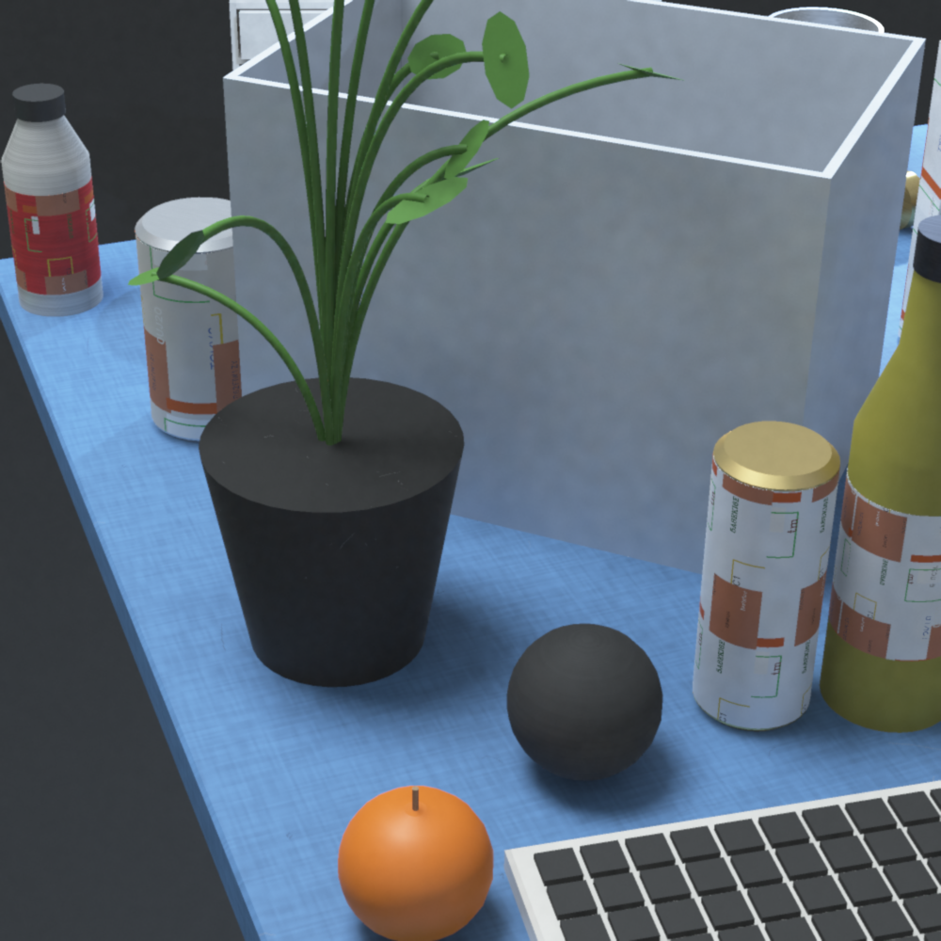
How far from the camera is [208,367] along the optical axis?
104.0cm

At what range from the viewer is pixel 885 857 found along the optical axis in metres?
0.768

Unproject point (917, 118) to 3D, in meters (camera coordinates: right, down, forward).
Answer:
(0.912, -0.720, 3.942)

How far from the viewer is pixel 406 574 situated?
85.5cm

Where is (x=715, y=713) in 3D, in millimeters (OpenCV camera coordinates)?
(109, 108, 860)

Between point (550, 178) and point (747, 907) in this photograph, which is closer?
point (747, 907)

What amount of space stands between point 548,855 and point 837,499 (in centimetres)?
33.7

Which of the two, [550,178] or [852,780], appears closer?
[852,780]

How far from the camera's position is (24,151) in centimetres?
114.8

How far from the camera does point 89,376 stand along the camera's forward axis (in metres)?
1.133

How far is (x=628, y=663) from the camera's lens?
0.802m

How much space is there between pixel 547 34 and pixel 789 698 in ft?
1.375

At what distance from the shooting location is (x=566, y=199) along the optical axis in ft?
2.928

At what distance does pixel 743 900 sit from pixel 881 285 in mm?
406

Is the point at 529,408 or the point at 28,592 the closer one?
the point at 529,408

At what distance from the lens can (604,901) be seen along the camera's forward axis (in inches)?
29.35

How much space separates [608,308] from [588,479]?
0.097m

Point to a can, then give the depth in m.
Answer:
(188, 319), 1.024 m
